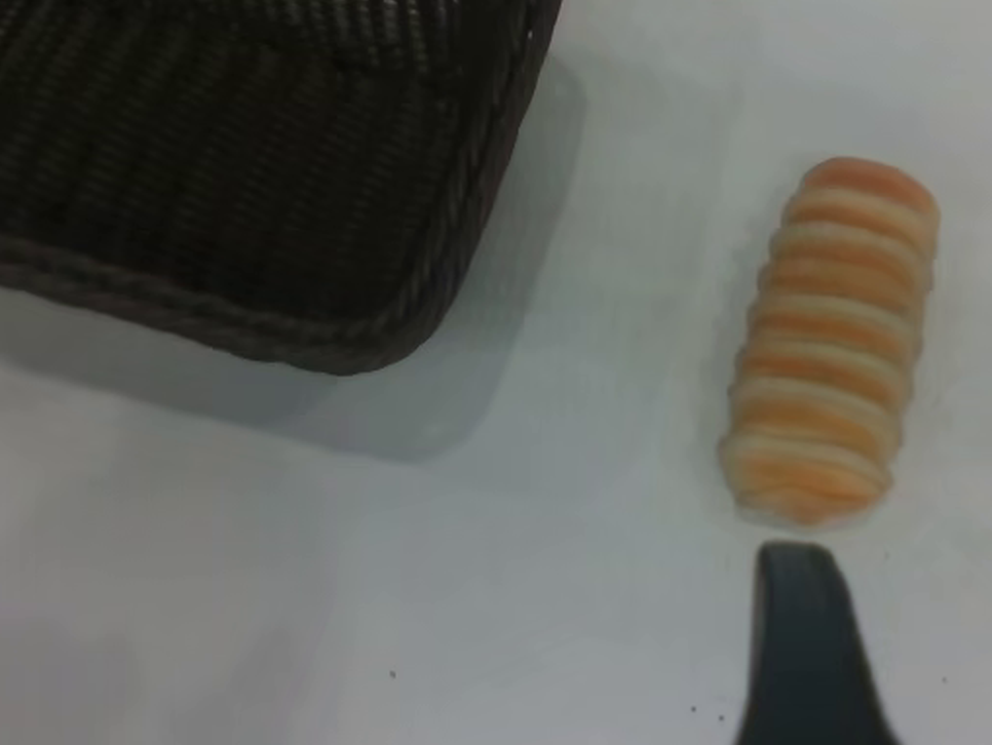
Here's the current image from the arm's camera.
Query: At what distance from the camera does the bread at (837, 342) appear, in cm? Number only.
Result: 42.6
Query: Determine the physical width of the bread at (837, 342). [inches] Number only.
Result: 2.4
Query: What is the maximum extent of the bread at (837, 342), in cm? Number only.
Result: 14.5
